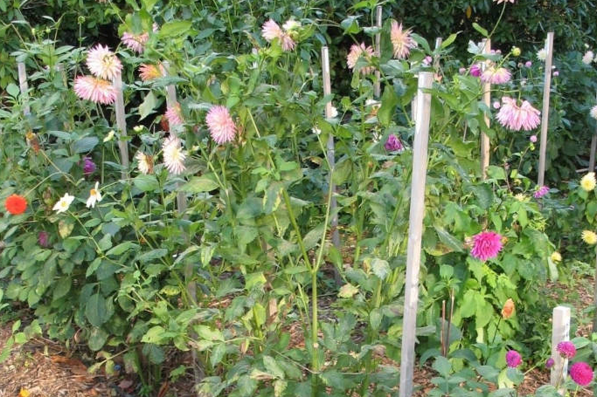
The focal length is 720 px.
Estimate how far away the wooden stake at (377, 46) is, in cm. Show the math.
Edges: (379, 5), (377, 99)
Physical span: about 37.0 cm
Apparent span = sqrt((379 - 377)^2 + (99 - 5)^2) = 94 px
Depth = focal length * physical span / apparent span = 720 * 37.0 / 94 = 283.4 cm
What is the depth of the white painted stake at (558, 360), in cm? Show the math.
Edges: (561, 305), (558, 387)
Physical span: about 20.3 cm
Apparent span = sqrt((561 - 558)^2 + (387 - 305)^2) = 82 px
Depth = focal length * physical span / apparent span = 720 * 20.3 / 82 = 178.2 cm
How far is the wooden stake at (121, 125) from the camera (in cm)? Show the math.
Edges: (117, 74), (125, 178)
Physical span: about 35.0 cm
Apparent span = sqrt((125 - 117)^2 + (178 - 74)^2) = 104 px
Depth = focal length * physical span / apparent span = 720 * 35.0 / 104 = 242.3 cm
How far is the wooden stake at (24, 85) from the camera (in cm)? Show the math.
Edges: (20, 61), (27, 115)
Physical span: about 21.2 cm
Apparent span = sqrt((27 - 20)^2 + (115 - 61)^2) = 54 px
Depth = focal length * physical span / apparent span = 720 * 21.2 / 54 = 282.7 cm
